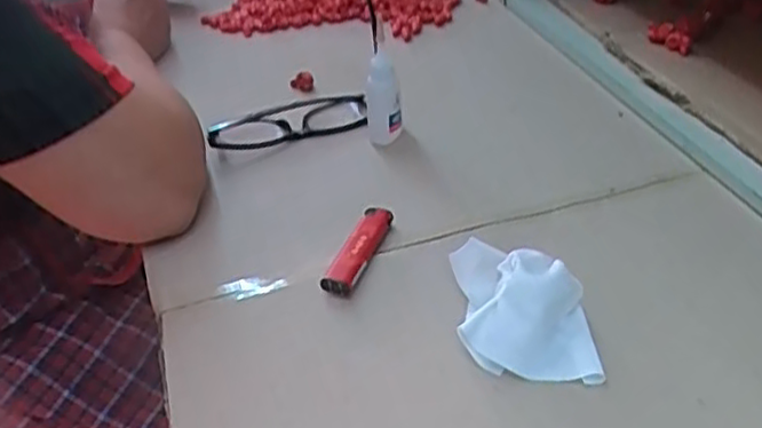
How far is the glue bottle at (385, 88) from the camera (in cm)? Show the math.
Edges: (379, 43), (387, 145)
Real size ≈ 7.3 cm
Apparent size = √((387 - 379)² + (145 - 43)²) = 102 px
Focal length ≈ 780 px
Depth = focal length · real size / apparent size = 780 · 7.3 / 102 = 55.8 cm
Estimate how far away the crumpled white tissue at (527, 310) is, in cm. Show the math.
Edges: (456, 333), (592, 334)
Real size ≈ 7.0 cm
Apparent size = √((592 - 456)² + (334 - 333)²) = 136 px
Depth = focal length · real size / apparent size = 780 · 7.0 / 136 = 40.1 cm
